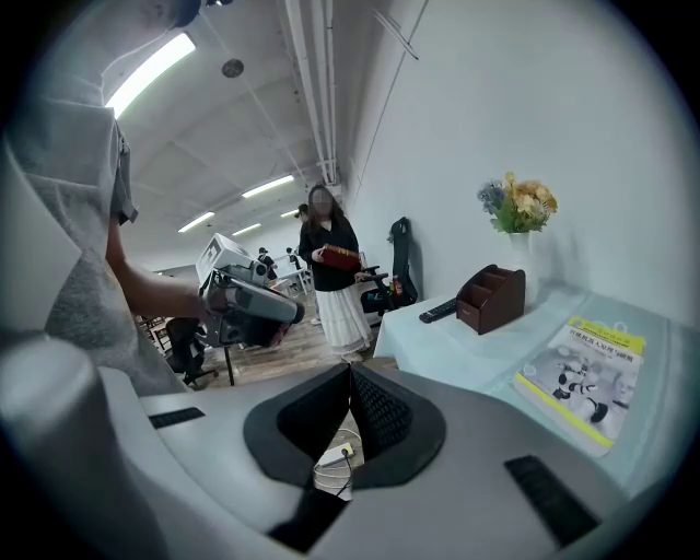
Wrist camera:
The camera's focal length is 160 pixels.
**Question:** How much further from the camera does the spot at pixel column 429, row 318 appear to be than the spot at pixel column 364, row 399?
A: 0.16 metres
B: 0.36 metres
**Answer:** B

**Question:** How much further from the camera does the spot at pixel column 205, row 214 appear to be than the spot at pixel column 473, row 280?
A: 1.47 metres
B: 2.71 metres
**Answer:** B

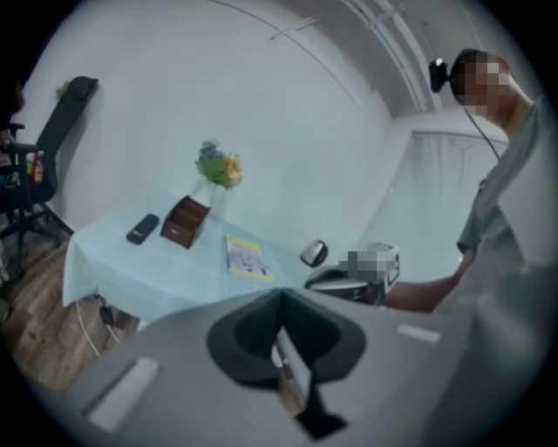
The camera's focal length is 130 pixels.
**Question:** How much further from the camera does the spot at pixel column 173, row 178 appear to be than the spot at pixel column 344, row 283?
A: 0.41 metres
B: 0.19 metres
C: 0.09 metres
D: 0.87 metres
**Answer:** A

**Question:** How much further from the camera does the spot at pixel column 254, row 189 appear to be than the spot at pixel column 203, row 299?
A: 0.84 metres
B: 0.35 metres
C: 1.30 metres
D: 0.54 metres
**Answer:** D

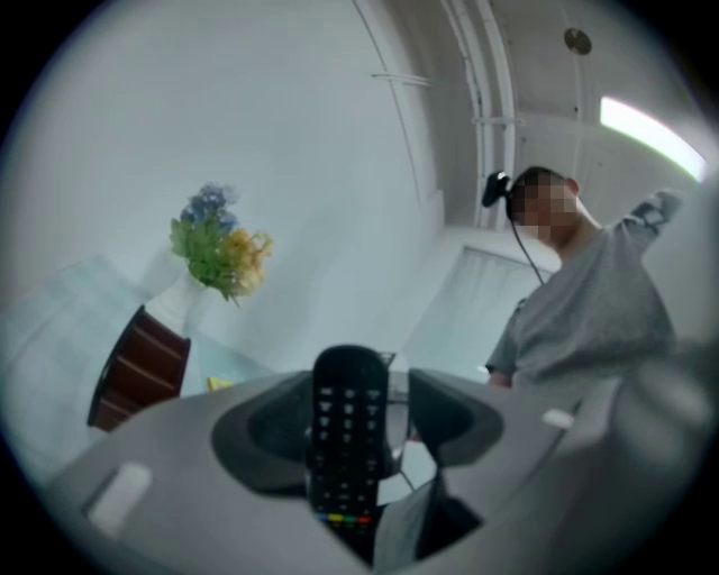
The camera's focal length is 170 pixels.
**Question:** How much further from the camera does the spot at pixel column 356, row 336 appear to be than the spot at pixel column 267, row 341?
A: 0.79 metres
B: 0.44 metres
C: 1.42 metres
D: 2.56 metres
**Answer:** B

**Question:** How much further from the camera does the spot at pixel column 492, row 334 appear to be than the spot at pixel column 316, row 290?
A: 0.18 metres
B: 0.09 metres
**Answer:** A

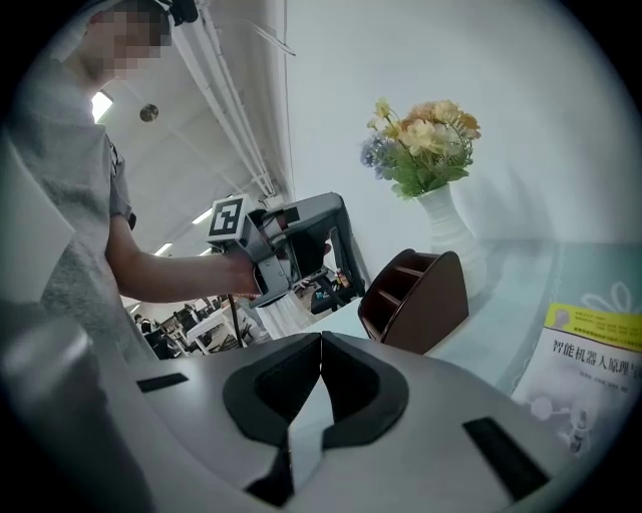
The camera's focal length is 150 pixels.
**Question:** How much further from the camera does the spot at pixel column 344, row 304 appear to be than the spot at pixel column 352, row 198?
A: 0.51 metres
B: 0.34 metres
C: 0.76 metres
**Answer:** B

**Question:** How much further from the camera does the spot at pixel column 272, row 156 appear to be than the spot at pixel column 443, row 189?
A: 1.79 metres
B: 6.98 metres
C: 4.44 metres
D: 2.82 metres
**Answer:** D

